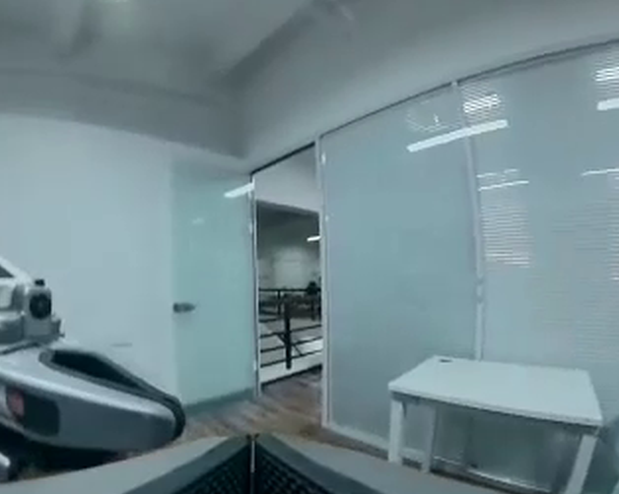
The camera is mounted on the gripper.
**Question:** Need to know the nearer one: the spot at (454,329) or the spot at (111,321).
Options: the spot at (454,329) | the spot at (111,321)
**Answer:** the spot at (454,329)

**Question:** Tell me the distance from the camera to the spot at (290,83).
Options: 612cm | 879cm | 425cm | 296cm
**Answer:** 296cm

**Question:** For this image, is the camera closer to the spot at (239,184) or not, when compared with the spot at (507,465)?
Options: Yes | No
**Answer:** No

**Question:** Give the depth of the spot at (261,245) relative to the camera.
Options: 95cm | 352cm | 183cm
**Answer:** 352cm

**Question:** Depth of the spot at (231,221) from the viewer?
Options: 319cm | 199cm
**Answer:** 319cm

